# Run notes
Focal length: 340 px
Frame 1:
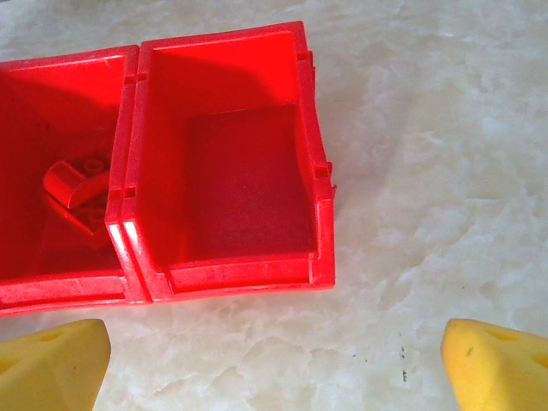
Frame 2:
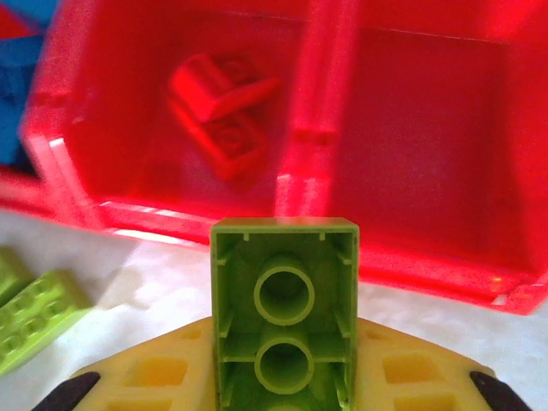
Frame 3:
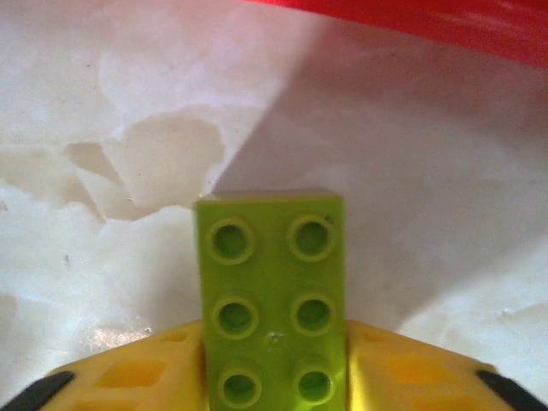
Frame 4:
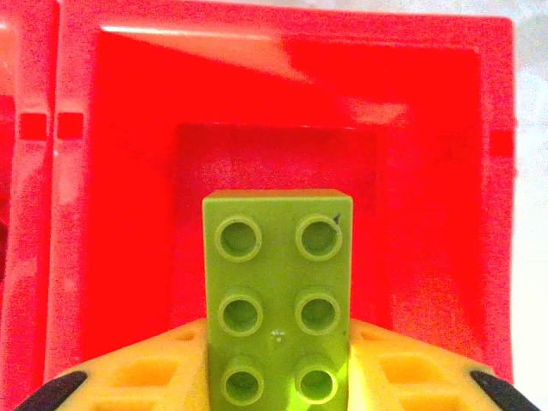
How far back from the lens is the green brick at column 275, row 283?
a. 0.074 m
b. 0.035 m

a.

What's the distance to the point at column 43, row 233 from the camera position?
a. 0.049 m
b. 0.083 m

b.

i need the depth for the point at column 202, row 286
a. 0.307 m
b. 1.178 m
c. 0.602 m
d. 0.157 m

d.

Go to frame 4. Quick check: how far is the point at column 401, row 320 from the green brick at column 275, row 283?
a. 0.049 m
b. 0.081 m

b.

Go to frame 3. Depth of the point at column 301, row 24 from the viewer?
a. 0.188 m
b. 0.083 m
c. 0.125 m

b.

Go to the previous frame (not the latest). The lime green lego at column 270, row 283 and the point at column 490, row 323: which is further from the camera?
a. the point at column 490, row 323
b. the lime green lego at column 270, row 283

a.

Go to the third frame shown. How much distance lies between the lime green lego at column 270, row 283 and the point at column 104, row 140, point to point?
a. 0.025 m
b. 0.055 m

b.

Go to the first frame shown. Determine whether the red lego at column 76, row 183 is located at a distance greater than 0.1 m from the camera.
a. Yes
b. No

a.

